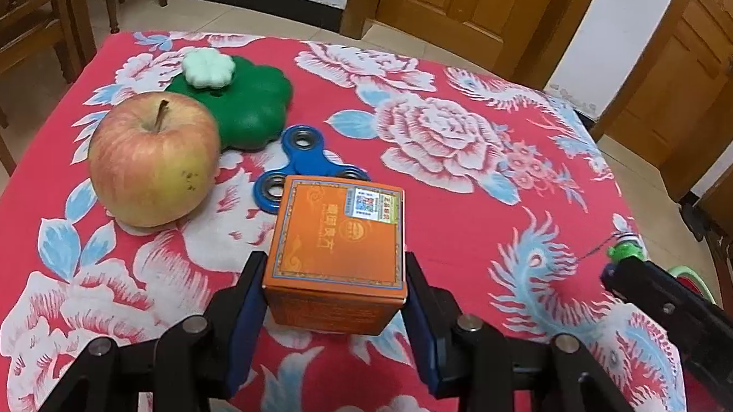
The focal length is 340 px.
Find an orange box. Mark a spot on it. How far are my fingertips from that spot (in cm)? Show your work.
Where the fingertips would meet: pixel (335, 261), depth ≈ 13.1 cm
Orange box: pixel (335, 262), depth ≈ 9.9 cm
Forward = object depth - fingertip depth = 9.9 - 13.1 = -3.2 cm
Right of the fingertips ≈ 0.0 cm
Down from the fingertips ≈ -0.8 cm
Distance = √(forward² + right² + down²) = √((-3.2)² + 0.0² + (-0.8)²) = 3.3 cm
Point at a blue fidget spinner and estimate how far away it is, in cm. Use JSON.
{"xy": [302, 141], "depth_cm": 23.2}
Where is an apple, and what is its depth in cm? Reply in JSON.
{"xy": [153, 151], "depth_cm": 13.3}
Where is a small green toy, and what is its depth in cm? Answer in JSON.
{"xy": [247, 109], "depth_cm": 21.0}
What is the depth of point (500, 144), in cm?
27.4
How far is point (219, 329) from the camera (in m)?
0.08
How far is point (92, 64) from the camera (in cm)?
25.8
